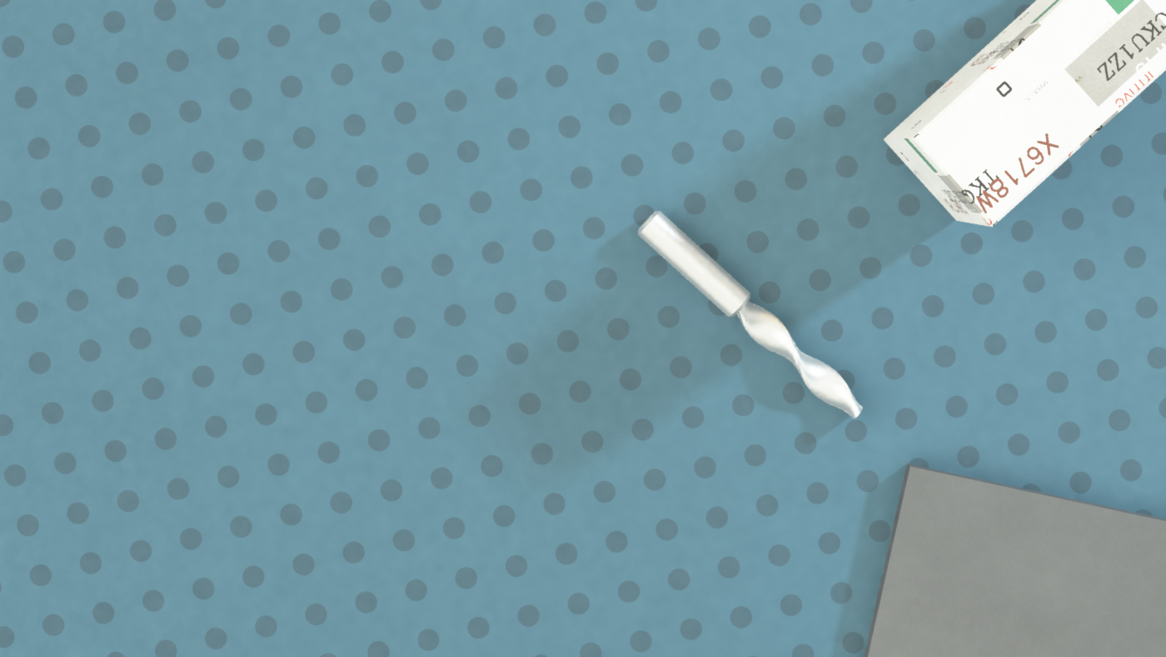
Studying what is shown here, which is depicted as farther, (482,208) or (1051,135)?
(482,208)

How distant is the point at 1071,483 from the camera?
789 mm

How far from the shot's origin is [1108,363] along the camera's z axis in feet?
2.583

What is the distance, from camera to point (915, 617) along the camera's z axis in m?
0.784

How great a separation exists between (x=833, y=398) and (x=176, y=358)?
7.09 inches

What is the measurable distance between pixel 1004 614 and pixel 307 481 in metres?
0.194

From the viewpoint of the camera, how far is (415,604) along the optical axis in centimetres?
79.1

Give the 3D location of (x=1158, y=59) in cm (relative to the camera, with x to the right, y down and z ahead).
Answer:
(14.3, -6.7, 71.3)

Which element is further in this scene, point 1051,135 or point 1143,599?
point 1143,599

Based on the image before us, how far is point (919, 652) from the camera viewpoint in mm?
785

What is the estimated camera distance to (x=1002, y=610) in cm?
78.4

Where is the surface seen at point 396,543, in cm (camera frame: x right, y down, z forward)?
(-5.1, 5.9, 79.0)

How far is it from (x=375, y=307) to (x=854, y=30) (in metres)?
0.151

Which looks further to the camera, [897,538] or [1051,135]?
[897,538]

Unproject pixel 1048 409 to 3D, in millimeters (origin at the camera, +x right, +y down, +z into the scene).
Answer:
(128, 22, 788)

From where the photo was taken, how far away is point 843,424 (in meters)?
0.788

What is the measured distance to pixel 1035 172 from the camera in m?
0.715

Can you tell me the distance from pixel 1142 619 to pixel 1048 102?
0.515ft

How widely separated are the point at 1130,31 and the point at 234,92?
9.50 inches

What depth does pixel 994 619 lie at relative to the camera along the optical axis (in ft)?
2.572

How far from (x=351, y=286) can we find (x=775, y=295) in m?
0.116
